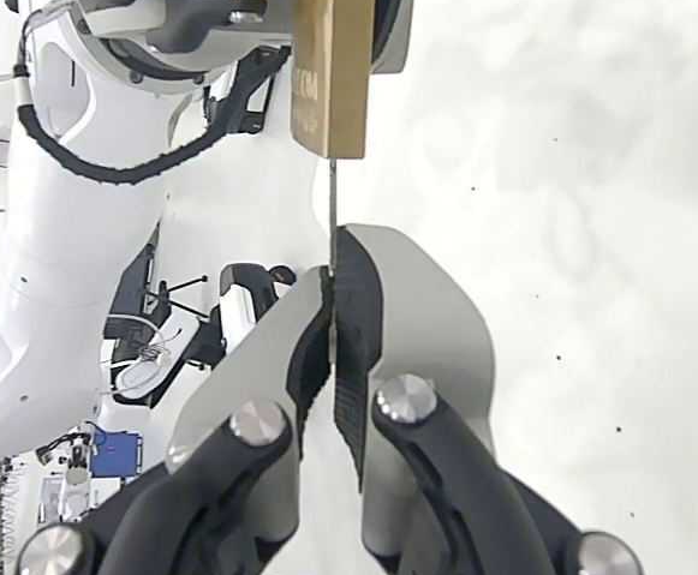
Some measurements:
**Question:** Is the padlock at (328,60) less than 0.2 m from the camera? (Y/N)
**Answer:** Y.

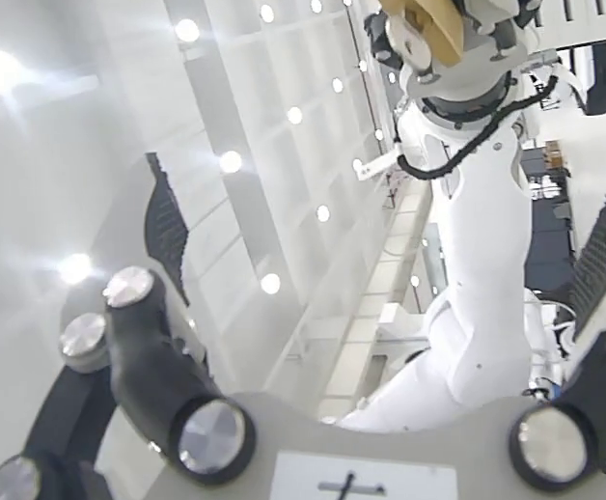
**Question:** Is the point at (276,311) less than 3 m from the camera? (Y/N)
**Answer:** N.

